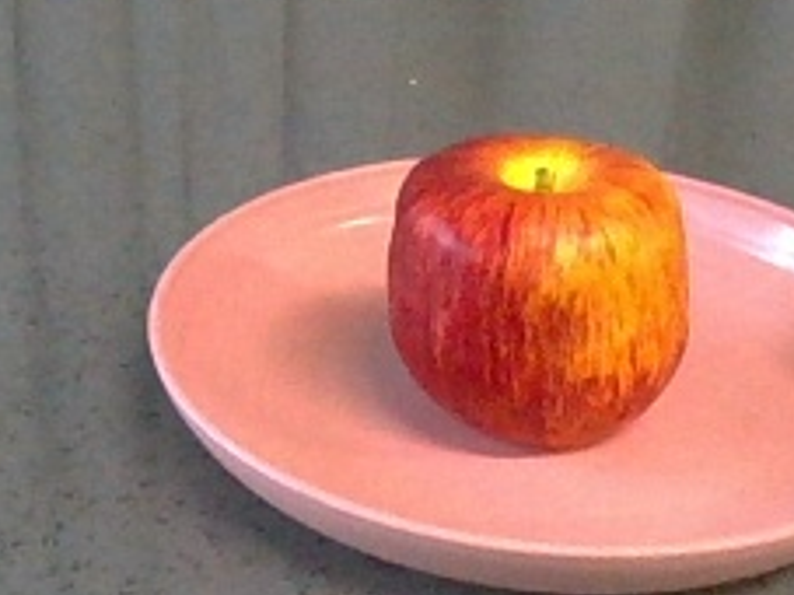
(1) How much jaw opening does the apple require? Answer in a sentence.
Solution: A grasp on the apple requires a jaw opening of about 0.07 metres.
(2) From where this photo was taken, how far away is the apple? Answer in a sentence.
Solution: The z-distance from the camera to the apple is 0.30 metres.
